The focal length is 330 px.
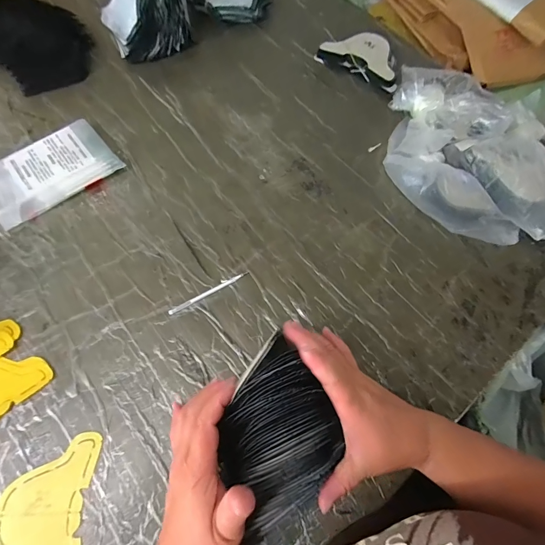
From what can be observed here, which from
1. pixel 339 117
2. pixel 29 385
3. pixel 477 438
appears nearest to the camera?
pixel 477 438

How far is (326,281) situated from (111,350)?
0.917ft

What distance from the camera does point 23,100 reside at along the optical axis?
1.756 ft

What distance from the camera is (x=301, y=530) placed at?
33.2 centimetres

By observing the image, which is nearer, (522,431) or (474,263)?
(474,263)

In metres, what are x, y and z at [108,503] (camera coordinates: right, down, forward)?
(-0.166, 0.234, 0.339)

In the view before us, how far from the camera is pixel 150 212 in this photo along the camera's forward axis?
474mm

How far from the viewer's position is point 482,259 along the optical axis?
456mm

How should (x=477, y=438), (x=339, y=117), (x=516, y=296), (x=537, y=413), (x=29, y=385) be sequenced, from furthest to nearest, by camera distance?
(x=537, y=413), (x=339, y=117), (x=516, y=296), (x=29, y=385), (x=477, y=438)

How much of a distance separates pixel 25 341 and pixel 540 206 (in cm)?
64.8

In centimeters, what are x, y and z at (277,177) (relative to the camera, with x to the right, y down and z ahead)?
(0.8, -14.1, 49.7)

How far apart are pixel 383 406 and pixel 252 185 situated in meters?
0.338

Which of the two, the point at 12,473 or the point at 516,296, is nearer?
the point at 12,473

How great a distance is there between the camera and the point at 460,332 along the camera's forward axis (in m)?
0.415

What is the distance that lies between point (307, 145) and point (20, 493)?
0.556 m

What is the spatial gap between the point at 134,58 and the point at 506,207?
0.622 metres

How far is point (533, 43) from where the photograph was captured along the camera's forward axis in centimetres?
57.2

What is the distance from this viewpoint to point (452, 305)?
429mm

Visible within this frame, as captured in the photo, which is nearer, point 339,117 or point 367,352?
point 367,352

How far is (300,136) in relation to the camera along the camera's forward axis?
0.529 m

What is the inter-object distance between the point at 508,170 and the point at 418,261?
154mm

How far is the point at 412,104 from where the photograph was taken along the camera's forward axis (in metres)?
0.459

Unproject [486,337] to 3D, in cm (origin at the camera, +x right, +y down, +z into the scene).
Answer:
(26.5, 8.0, 41.4)
